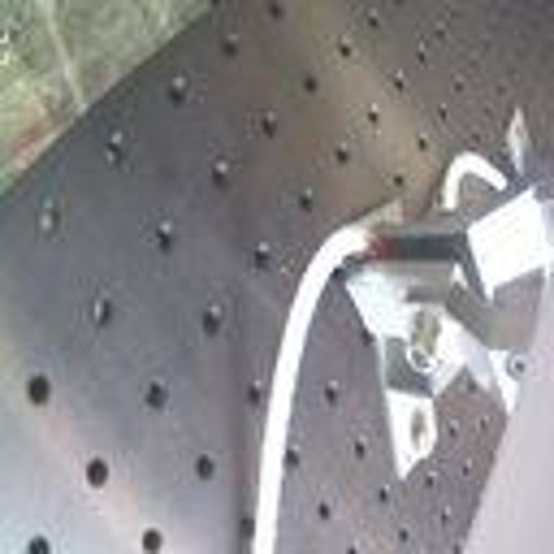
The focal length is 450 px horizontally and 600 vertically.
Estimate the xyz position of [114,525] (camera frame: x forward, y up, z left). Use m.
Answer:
(0.120, -0.055, 0.046)

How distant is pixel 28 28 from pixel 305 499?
24.8cm

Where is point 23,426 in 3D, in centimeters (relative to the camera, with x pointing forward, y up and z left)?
(10.7, -3.0, 6.6)

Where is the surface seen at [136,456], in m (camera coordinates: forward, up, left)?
(0.125, -0.040, 0.040)

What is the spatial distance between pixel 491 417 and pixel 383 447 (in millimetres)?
99

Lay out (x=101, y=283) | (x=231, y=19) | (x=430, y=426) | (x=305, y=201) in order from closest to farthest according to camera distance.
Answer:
(x=101, y=283) < (x=231, y=19) < (x=305, y=201) < (x=430, y=426)

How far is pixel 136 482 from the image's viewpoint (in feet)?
0.409

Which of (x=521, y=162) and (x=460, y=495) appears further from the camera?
(x=521, y=162)

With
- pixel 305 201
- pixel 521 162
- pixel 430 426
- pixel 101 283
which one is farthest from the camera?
pixel 521 162

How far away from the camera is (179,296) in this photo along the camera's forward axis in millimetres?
134

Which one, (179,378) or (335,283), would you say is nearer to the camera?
(179,378)

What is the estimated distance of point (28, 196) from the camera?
0.358ft

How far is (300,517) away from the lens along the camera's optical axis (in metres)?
0.159

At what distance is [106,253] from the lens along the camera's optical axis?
0.399ft

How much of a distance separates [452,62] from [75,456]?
226 mm

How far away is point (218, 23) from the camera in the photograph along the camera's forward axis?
0.471 ft

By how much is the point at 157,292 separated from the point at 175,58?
55 mm

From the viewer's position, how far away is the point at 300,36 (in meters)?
0.164

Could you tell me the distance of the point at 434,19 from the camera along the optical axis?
0.218 m

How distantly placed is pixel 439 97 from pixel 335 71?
7.4cm

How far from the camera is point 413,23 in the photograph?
0.675ft

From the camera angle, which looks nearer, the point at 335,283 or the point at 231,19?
the point at 231,19

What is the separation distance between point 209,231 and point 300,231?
0.036 metres
